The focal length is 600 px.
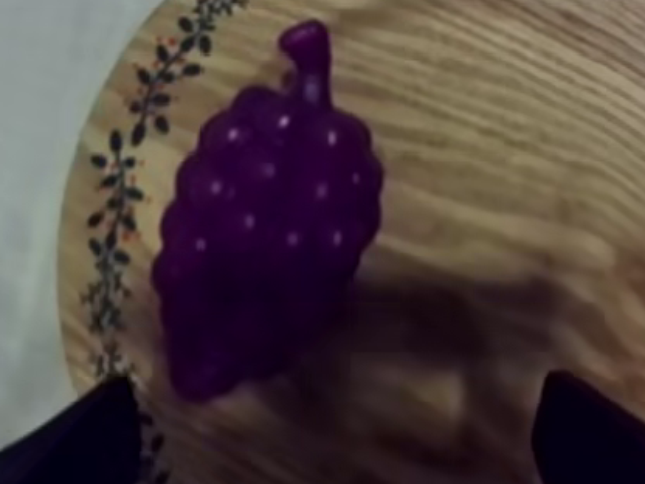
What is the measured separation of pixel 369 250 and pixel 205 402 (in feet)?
0.30

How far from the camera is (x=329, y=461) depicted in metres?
0.23

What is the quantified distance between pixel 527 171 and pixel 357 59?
77 mm

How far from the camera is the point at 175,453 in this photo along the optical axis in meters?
0.24

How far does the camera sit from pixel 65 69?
0.25m

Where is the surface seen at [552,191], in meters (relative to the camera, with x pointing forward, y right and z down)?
(0.211, 0.086, -0.019)

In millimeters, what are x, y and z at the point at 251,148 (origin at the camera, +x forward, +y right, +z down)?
(189, -22, -30)

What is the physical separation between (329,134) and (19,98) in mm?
165

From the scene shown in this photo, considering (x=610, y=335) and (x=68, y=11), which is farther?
(x=68, y=11)

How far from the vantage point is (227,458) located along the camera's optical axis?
0.24 meters

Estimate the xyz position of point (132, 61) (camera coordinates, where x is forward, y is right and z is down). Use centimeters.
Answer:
(23.2, -7.9, -7.5)

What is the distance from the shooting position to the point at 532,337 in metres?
0.22

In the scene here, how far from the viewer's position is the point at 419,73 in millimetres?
218

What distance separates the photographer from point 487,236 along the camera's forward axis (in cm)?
21.7

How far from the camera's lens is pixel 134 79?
23.2cm

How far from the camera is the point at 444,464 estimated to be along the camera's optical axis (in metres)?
0.23

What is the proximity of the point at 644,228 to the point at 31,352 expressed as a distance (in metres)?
0.27

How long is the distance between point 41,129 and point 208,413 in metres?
0.15

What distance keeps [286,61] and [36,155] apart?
0.12 meters
